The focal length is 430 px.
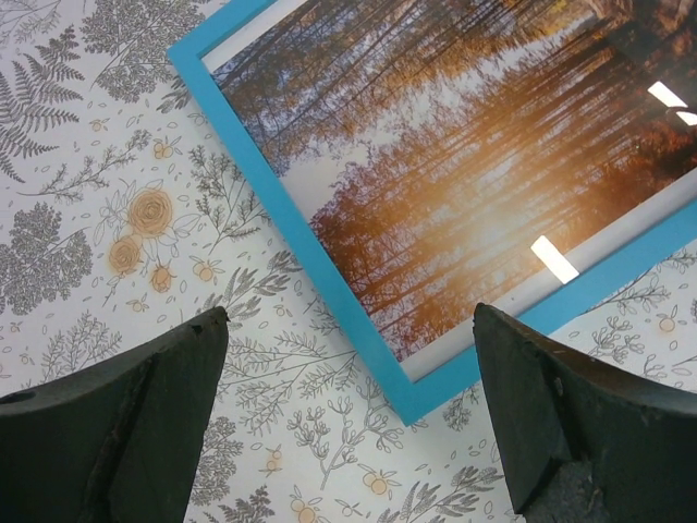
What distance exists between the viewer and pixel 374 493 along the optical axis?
11.74 inches

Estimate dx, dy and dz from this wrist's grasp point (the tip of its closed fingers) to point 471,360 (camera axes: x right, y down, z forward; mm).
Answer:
(79, 45, 133)

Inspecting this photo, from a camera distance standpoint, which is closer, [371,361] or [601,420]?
[601,420]

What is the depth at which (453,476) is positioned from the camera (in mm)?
291

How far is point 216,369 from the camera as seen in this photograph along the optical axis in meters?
0.138

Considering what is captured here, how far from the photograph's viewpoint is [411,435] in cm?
29.8

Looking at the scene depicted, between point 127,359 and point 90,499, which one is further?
point 127,359

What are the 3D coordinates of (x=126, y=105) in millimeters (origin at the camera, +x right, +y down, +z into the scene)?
(-193, -133, 357)

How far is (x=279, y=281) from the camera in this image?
32.3cm

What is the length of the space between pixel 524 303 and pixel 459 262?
5.1cm

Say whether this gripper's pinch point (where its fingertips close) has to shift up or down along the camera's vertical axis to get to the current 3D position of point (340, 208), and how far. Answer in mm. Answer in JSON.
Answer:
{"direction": "up", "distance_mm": 59}

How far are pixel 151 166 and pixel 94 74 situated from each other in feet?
0.339

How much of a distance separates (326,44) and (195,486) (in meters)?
0.349

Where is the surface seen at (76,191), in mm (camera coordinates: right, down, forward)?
(-235, -60, 357)

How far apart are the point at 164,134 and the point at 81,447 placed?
33.0 cm

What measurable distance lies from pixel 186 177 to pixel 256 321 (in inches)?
5.14

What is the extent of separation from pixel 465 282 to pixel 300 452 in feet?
0.559

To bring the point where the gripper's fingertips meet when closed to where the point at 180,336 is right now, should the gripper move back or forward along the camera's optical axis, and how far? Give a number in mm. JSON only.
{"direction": "back", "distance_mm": 36}

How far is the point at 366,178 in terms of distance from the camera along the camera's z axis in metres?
0.309

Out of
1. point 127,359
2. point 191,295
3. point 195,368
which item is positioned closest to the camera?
point 127,359

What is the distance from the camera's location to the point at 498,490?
11.26 inches

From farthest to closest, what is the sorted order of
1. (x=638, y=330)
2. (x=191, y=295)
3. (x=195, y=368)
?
(x=191, y=295), (x=638, y=330), (x=195, y=368)

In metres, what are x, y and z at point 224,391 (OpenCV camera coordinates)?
(-0.098, 0.097, 0.322)

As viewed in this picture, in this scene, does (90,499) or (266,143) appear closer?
(90,499)

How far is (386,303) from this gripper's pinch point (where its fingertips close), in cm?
15.1

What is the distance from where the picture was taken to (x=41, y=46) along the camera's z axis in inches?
14.78

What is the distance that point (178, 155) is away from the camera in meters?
0.345
